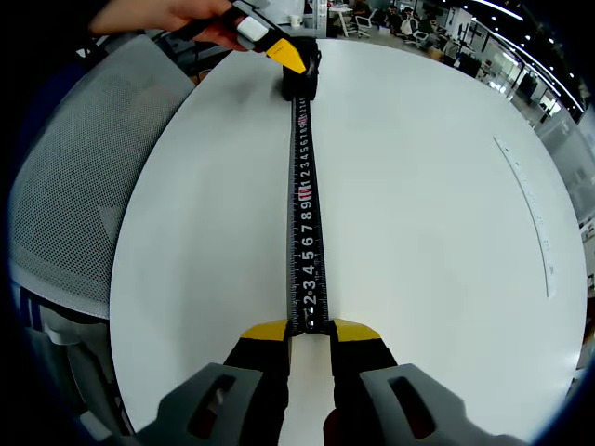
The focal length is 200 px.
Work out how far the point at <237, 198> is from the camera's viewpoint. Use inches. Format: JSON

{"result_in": 6.5}

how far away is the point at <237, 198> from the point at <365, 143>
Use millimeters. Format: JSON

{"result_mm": 138}

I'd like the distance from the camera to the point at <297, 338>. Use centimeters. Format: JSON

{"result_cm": 12.0}

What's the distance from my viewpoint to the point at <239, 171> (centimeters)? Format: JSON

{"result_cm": 17.6}

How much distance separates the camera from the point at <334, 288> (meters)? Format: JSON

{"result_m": 0.133}

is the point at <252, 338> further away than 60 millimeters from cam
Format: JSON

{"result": true}

